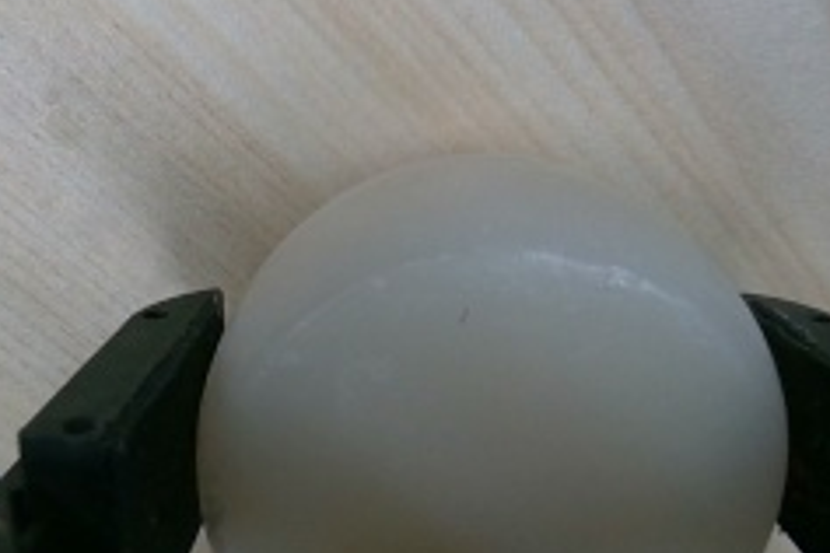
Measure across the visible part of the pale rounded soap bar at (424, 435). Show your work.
Real size ~ 6.1 cm
Edge pixels: (201, 435), (782, 435)
Size in pixels = 782 - 201 = 581 px
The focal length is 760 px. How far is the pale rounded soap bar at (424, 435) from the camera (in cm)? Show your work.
Depth = focal length * real size / size in pixels = 760 * 6.1 / 581 = 8.0 cm
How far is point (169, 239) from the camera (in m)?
0.109
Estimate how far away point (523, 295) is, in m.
0.071
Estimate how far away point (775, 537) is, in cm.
13.3
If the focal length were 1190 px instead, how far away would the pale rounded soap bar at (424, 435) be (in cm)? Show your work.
Depth = focal length * real size / size in pixels = 1190 * 6.1 / 581 = 12.5 cm
